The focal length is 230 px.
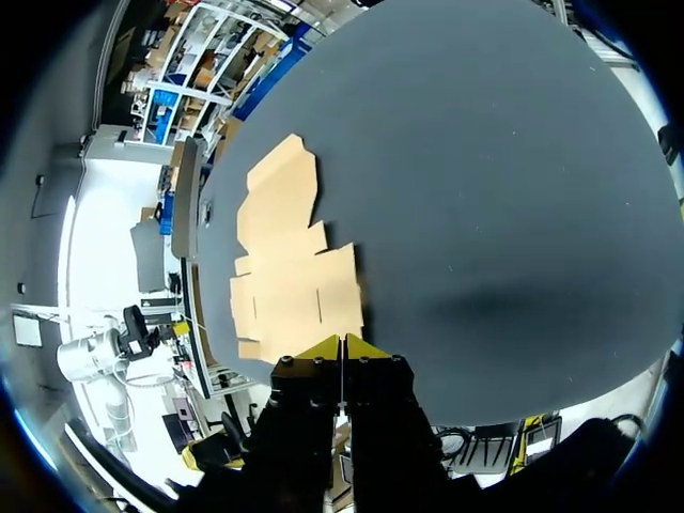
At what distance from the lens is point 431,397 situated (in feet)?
0.631

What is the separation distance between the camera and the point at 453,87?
176mm

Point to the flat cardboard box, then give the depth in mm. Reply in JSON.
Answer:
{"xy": [286, 268], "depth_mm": 349}

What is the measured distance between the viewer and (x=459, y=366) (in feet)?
0.584

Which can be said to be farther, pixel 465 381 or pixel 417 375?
pixel 417 375

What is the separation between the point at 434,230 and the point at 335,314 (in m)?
0.159

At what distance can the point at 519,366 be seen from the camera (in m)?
0.138

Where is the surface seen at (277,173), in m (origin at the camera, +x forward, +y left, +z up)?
(0.382, 0.124, 0.153)

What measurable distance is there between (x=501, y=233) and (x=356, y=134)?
21.3 cm

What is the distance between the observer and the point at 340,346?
0.099 metres

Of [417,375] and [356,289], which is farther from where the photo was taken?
[356,289]

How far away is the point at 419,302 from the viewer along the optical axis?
209 millimetres

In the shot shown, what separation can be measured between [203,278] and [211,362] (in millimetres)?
1059

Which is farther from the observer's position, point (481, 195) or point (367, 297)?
point (367, 297)

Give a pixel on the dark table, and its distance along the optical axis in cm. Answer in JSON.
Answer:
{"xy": [492, 182], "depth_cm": 16.4}

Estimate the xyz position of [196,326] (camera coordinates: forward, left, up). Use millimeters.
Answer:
(1184, 966, -450)

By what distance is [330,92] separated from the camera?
0.302 m

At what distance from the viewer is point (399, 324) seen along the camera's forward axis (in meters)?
0.223

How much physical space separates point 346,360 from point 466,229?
0.160 m
